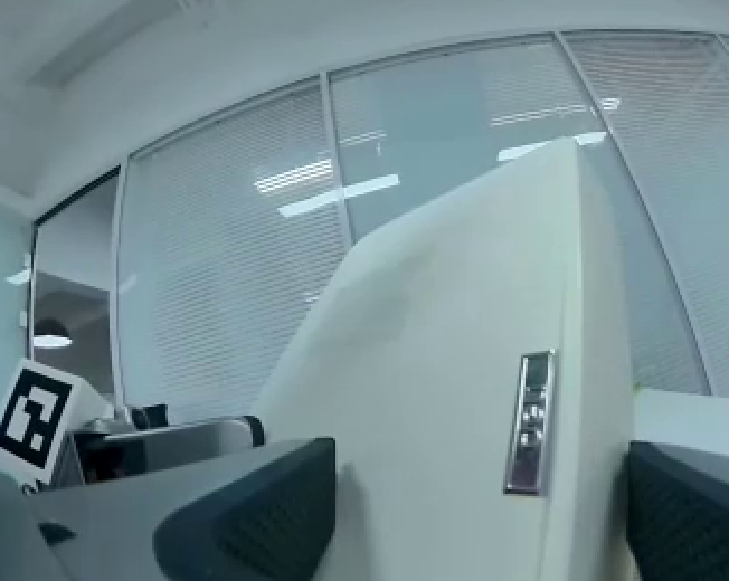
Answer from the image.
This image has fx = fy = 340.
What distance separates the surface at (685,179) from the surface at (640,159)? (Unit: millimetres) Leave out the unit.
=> 211
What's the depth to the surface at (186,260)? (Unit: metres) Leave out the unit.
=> 1.380
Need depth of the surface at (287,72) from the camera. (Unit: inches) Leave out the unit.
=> 57.2
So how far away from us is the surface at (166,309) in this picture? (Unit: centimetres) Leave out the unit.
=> 136.0
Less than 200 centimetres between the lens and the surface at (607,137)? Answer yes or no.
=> Yes
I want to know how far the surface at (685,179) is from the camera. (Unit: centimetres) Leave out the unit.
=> 87.7
